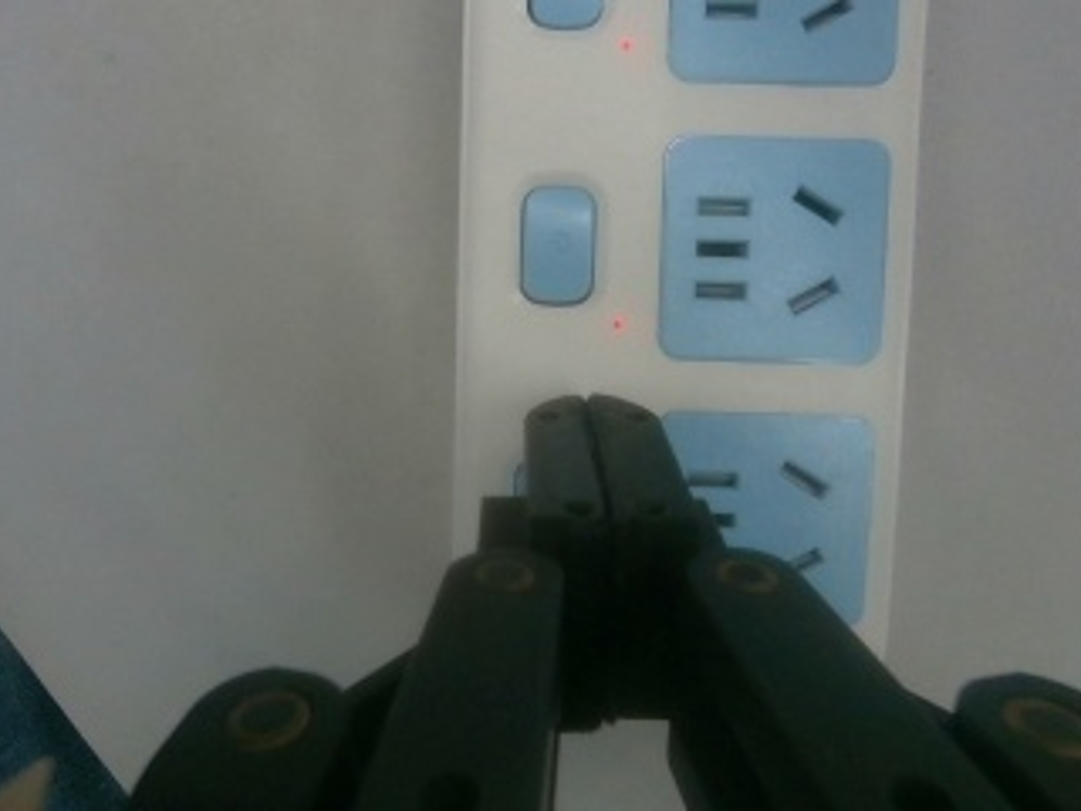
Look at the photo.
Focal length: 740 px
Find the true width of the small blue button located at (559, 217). Approx. 0.011 m.
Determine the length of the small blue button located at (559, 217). Approx. 0.018 m.
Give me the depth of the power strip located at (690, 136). Approx. 0.111 m.
